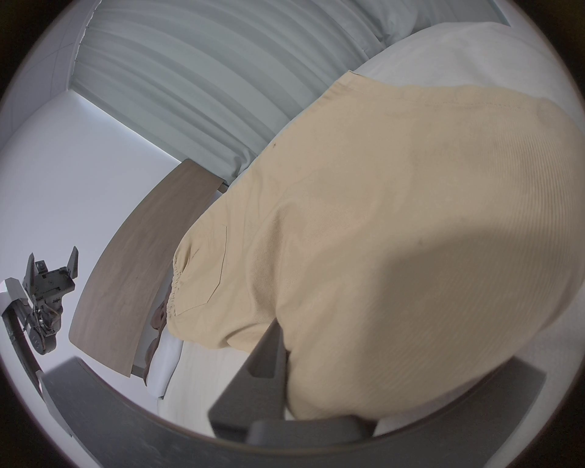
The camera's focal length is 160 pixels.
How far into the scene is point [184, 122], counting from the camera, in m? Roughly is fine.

0.87 metres.

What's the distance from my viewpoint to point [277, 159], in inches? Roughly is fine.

8 inches.

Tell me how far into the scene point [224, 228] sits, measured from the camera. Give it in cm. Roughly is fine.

27 centimetres.

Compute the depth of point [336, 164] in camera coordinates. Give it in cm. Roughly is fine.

14 centimetres.

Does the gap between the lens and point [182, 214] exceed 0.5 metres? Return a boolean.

True

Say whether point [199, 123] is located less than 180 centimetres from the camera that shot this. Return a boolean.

True

